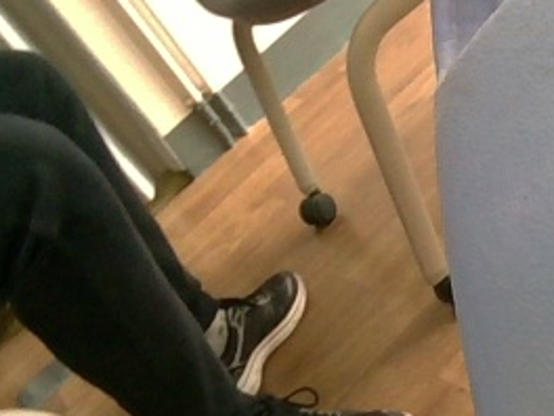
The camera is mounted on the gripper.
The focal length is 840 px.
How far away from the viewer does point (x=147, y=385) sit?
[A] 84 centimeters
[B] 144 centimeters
[A] 84 centimeters
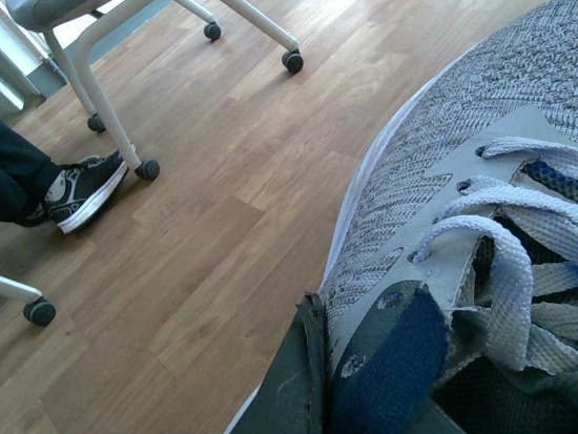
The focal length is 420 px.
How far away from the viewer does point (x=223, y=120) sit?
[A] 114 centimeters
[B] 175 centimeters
[A] 114 centimeters
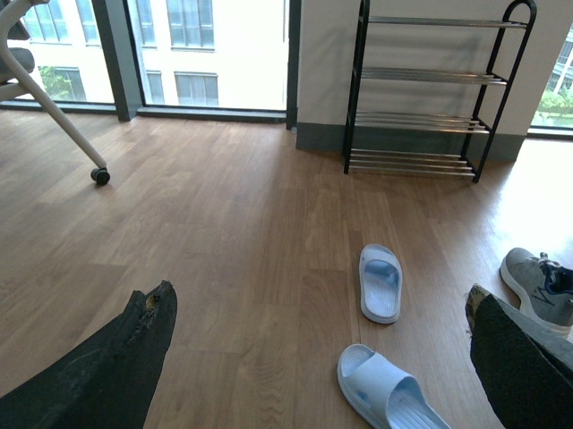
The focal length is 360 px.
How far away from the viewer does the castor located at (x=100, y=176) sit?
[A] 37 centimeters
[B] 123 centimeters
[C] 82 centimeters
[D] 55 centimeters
[B] 123 centimeters
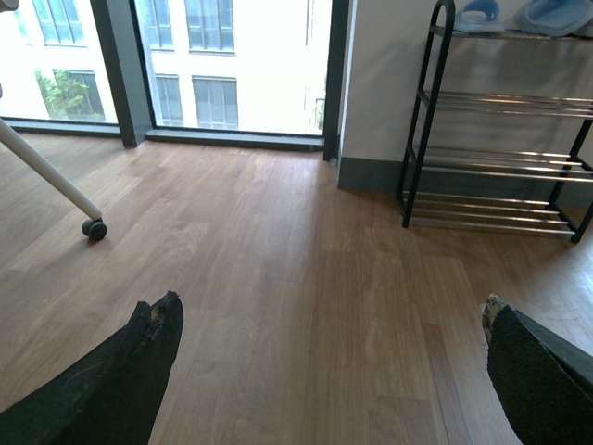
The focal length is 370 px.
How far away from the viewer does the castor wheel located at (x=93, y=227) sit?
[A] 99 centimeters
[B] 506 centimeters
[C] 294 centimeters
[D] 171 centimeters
[A] 99 centimeters
